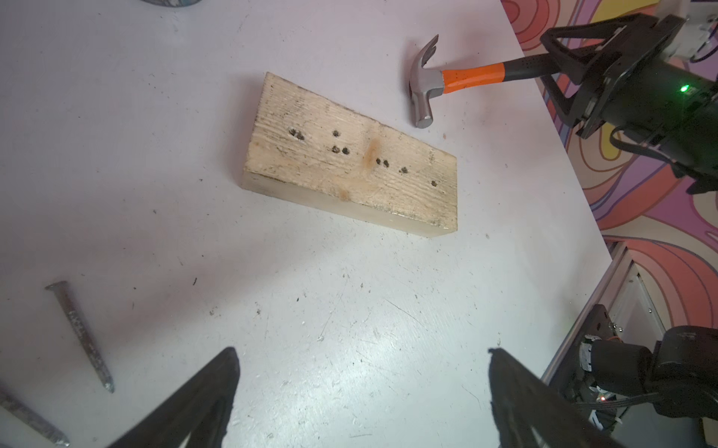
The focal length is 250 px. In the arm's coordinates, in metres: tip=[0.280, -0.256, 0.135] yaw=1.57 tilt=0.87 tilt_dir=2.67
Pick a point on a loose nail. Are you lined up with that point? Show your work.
Loose nail: at (79, 333)
Spot straight below the gripper: (288, 328)
Offset right in the picture ≈ -0.121 m
Offset up in the picture ≈ 0.003 m
Picture right, in the arm's axes = (cos(yaw), sin(yaw)) = (cos(1.57), sin(1.57)) = (0.001, 1.000)
Picture up, in the arm's axes = (-sin(yaw), cos(yaw)) = (-1.000, 0.001)
Move = offset right × picture right + offset up × picture up = -0.121 × (0.001, 1.000) + 0.003 × (-1.000, 0.001) = (-0.003, -0.121) m
Target = tip + move = (0.280, -0.256) + (-0.003, -0.121) = (0.277, -0.377) m
Distance to move = √((-0.003)² + (-0.121)²) = 0.121 m
Lined up (within 0.02 m)? 0.121 ≥ 0.02, so no
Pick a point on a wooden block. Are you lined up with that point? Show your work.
Wooden block: at (349, 162)
Spot straight below the gripper: (288, 328)
Offset right in the picture ≈ 0.031 m
Offset up in the picture ≈ 0.122 m
Picture right, in the arm's axes = (cos(yaw), sin(yaw)) = (cos(1.57), sin(1.57)) = (0.001, 1.000)
Picture up, in the arm's axes = (-sin(yaw), cos(yaw)) = (-1.000, 0.001)
Move = offset right × picture right + offset up × picture up = 0.031 × (0.001, 1.000) + 0.122 × (-1.000, 0.001) = (-0.122, 0.031) m
Target = tip + move = (0.280, -0.256) + (-0.122, 0.031) = (0.158, -0.225) m
Distance to move = √((-0.122)² + 0.031²) = 0.126 m
Lined up (within 0.02 m)? 0.126 ≥ 0.02, so no
